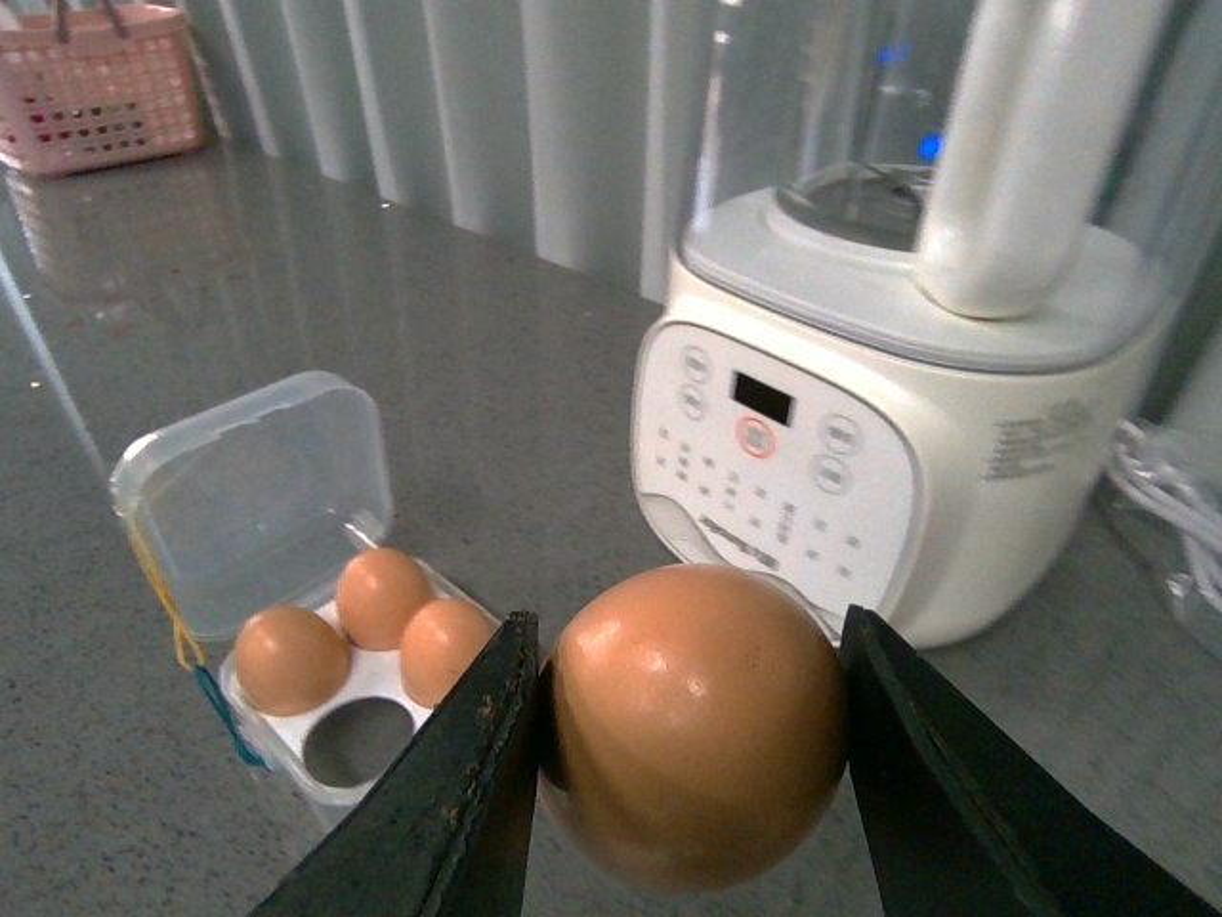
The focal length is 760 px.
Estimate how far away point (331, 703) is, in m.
0.309
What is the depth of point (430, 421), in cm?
54.0
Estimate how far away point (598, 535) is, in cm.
44.1
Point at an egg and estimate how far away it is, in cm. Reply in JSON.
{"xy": [692, 723], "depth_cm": 8.4}
